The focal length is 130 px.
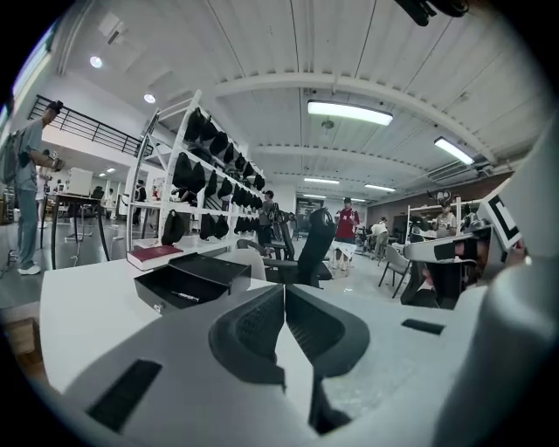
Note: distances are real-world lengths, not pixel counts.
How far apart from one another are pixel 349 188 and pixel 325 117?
294.9 centimetres

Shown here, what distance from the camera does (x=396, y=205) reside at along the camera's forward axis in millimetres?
4176

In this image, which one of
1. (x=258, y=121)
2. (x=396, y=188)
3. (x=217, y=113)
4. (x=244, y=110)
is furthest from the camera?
(x=396, y=188)

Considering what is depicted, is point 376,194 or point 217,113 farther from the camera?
point 376,194

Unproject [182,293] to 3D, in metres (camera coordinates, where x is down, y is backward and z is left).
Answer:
(0.210, -0.299, 0.285)

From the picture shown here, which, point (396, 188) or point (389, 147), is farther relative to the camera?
point (396, 188)

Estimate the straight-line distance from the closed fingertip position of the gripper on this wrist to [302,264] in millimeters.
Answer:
1097

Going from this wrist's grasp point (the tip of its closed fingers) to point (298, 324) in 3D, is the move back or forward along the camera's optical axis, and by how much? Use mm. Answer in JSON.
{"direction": "back", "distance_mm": 24}

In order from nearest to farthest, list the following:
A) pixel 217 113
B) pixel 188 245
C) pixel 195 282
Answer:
pixel 195 282, pixel 188 245, pixel 217 113

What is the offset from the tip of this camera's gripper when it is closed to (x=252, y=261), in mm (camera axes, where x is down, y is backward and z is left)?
(189, -652, 182)

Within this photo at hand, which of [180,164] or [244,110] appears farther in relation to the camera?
[244,110]

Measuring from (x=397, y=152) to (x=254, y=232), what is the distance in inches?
151.82

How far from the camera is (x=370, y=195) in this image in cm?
427.6

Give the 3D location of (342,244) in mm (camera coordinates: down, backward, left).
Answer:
(426, -2221, -1092)

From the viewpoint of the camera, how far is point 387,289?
1.741 meters

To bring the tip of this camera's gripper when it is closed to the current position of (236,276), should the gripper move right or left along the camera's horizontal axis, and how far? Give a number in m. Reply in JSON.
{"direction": "left", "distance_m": 0.129}

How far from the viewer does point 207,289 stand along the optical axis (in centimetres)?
30.3

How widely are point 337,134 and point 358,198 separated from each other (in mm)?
2739

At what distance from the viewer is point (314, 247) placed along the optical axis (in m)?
1.043

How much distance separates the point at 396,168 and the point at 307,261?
12.436 feet

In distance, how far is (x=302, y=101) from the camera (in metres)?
1.637

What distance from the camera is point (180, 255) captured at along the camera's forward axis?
51.6 centimetres

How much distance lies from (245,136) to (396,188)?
5.369 meters

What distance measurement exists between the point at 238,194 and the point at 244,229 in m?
0.567

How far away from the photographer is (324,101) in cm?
127.8

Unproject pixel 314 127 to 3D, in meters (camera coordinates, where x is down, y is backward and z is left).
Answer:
(-1.861, -2.264, -0.655)

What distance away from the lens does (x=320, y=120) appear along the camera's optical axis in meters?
2.015
